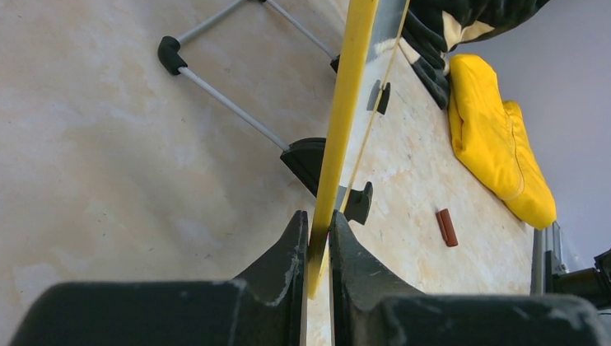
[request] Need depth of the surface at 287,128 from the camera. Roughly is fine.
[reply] 27 cm.
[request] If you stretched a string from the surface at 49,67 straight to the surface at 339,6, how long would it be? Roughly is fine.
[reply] 37 cm.
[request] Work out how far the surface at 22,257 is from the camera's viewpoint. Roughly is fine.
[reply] 13 cm.
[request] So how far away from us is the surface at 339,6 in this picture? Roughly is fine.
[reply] 46 cm.
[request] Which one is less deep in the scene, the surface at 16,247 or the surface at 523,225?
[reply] The surface at 16,247.
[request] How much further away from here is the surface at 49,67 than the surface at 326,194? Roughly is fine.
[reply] 5 cm.
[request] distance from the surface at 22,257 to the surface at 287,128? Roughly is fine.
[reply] 18 cm.
